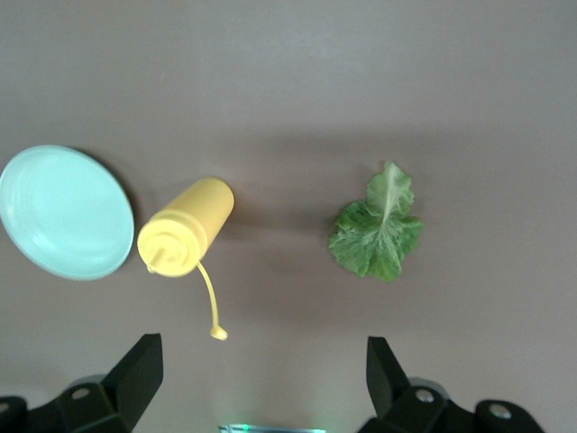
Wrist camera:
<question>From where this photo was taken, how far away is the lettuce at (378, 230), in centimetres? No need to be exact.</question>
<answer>47</answer>
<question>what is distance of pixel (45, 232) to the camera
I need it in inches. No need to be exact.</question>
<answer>21</answer>
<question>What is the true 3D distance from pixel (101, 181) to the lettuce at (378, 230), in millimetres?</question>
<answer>391</answer>
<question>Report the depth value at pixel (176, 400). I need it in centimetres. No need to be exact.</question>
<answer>64</answer>
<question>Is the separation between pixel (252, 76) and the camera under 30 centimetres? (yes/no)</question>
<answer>no</answer>
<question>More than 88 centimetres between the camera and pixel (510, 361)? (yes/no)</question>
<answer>no</answer>
